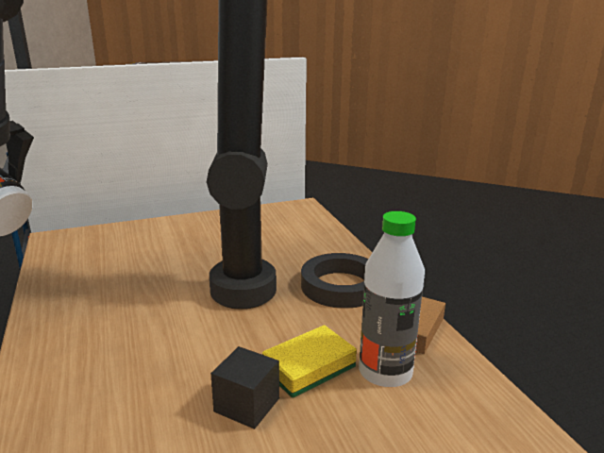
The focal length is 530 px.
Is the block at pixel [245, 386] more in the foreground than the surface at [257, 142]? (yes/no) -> Yes.
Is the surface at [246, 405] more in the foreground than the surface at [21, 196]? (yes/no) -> Yes.
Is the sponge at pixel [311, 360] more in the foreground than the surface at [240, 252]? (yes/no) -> Yes.
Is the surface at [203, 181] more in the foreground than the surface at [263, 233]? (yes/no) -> No.
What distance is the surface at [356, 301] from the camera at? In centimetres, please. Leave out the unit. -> 68.4
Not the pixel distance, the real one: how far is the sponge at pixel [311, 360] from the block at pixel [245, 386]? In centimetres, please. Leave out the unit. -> 9.3
